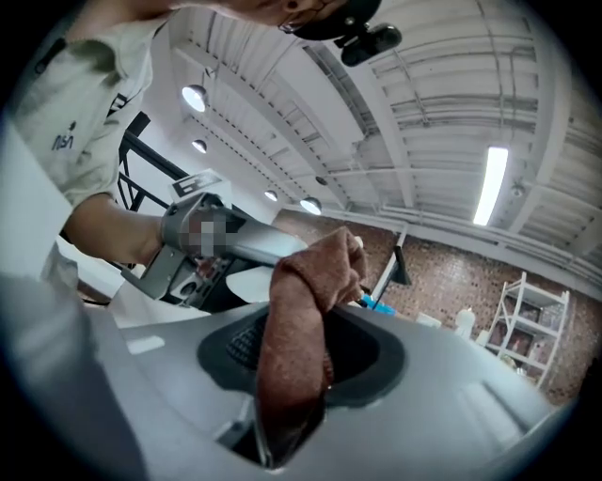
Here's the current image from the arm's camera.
how far away is the point at (292, 226) from the camera in this shot
A rough figure will do. Around 5.8 metres.
Find the depth of the point at (342, 107). A rough figure will do. I'd say 1.4 metres.
How far does the point at (392, 256) lie from the point of view of this shot? A rough figure will do. Somewhere near 2.5 metres.
Which is further into the scene, the point at (277, 346) or the point at (284, 125)? The point at (284, 125) is farther.
I want to know how far the point at (426, 267) is from the camera. A rough figure will do. It's roughly 2.1 metres from the lens.
Give the depth of the point at (324, 203) relative to the camera. A rough figure will do. 5.1 metres.
